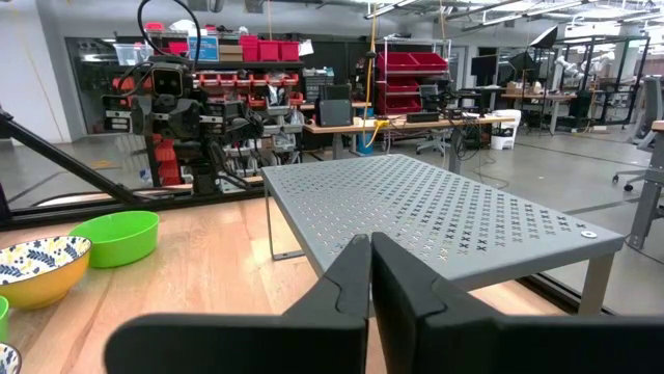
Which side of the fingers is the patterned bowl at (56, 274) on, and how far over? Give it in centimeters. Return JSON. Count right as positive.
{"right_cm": -33.7}
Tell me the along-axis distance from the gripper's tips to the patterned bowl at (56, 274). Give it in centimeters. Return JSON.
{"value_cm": 23.2}
